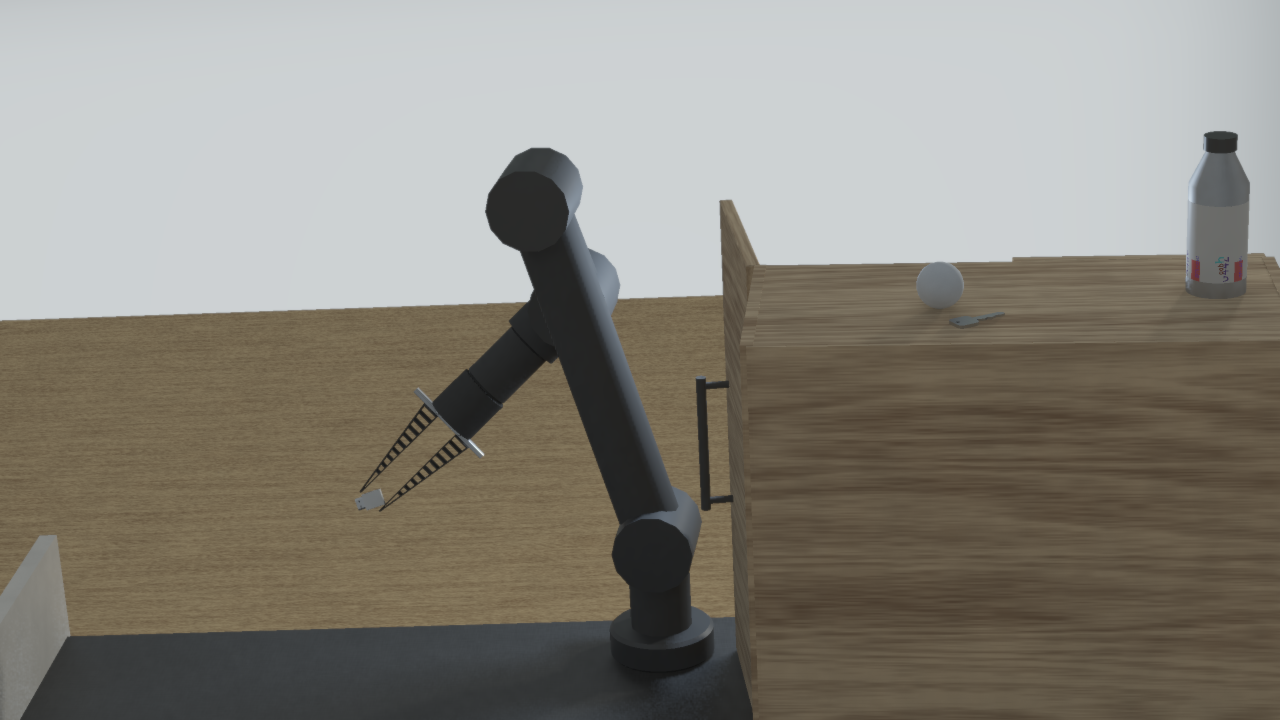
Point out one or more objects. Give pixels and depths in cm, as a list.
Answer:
- ball (940, 285): 221.7 cm
- bottle (1218, 221): 220.7 cm

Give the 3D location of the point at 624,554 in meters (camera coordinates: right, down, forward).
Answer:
(-0.017, 0.213, 2.712)

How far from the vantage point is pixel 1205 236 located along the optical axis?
221.6cm

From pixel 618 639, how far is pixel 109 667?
588mm

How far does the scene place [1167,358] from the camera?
2134mm

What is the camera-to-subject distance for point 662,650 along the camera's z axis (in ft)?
8.973

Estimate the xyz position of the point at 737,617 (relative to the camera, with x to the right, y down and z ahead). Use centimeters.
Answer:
(10.8, 28.6, 275.0)

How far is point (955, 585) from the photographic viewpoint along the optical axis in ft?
7.300

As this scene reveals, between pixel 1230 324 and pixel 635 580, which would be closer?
pixel 1230 324

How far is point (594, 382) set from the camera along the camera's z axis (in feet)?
8.742

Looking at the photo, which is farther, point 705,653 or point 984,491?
point 705,653

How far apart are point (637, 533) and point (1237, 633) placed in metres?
0.728

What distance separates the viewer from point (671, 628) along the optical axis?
2.756 m

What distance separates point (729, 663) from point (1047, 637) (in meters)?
0.600

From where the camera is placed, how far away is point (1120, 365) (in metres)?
2.140

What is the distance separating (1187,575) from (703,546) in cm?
317.2

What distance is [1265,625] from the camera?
2208mm

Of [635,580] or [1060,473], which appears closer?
[1060,473]
